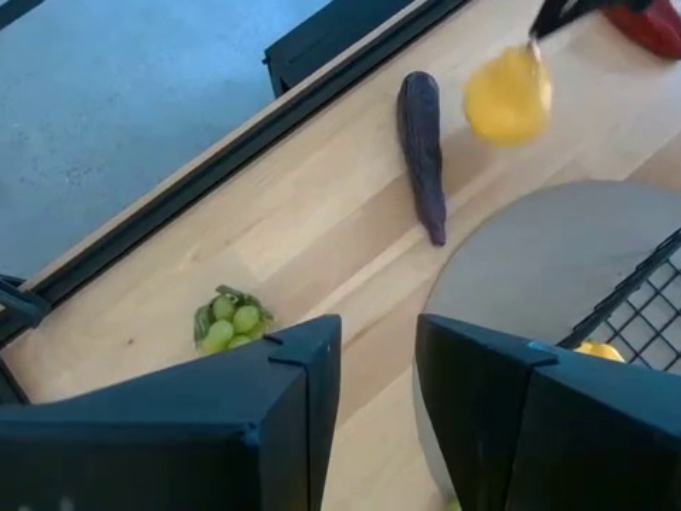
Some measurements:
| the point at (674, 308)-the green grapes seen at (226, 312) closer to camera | green grapes seen at (226, 312) |
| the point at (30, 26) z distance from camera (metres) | 1.43 |
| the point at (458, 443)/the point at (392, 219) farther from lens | point at (392, 219) |
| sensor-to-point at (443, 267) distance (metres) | 0.43 |
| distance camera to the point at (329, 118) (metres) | 0.46 |
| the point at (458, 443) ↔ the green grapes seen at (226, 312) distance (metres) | 0.30 |
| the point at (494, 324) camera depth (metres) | 0.42 |
